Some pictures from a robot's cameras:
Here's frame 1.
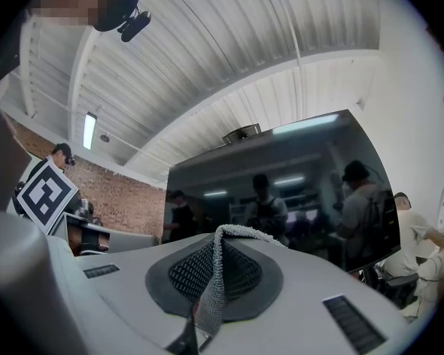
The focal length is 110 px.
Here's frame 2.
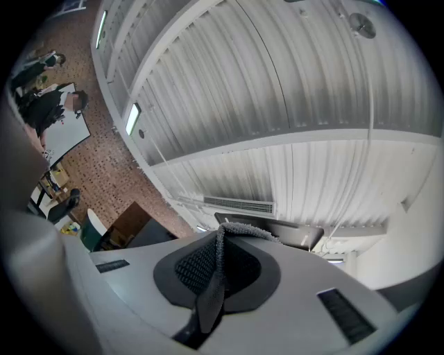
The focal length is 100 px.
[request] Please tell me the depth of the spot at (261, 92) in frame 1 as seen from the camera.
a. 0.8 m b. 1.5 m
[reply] b
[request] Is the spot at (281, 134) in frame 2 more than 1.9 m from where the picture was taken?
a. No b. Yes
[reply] a
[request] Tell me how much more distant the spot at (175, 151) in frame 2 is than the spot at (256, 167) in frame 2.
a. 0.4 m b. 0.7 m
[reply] b
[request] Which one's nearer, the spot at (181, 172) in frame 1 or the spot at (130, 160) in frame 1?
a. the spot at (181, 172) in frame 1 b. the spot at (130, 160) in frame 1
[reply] a
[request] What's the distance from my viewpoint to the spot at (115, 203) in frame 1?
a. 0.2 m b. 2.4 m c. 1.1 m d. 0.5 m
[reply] b
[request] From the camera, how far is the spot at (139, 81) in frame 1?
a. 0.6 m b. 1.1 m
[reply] b
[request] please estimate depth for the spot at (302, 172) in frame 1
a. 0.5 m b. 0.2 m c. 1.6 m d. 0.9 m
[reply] a
